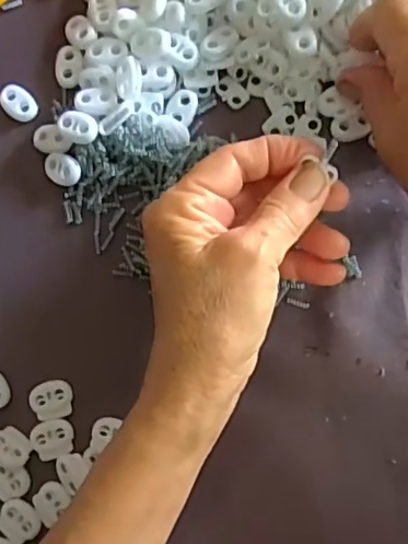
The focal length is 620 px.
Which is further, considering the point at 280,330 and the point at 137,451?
the point at 280,330

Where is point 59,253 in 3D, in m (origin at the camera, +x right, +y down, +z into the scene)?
(-0.077, -0.010, 0.322)

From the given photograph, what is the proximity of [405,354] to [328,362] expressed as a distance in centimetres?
3.7

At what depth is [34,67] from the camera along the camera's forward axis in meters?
0.337

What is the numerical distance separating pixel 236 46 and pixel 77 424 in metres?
0.212

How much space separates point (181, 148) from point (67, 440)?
160 millimetres

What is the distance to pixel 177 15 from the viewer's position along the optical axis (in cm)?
31.8

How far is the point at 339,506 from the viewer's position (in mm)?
303

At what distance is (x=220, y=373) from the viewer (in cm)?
23.5

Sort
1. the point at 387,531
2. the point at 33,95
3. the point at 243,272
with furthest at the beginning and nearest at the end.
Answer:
the point at 33,95 → the point at 387,531 → the point at 243,272

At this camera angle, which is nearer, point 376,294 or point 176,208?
point 176,208

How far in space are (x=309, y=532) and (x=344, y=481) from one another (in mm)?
30

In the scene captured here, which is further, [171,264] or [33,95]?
[33,95]

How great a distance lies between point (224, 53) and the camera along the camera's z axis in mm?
324

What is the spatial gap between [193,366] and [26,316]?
0.122m

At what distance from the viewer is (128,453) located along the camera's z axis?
23.8 centimetres

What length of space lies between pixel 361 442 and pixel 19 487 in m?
0.173

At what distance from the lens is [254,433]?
1.016 ft

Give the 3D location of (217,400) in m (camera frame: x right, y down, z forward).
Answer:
(0.005, 0.050, 0.239)

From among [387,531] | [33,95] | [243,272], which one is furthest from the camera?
[33,95]

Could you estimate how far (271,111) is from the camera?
1.094ft

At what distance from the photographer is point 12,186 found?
32.7 centimetres

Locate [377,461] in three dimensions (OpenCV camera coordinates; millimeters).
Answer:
(84, 93, 306)
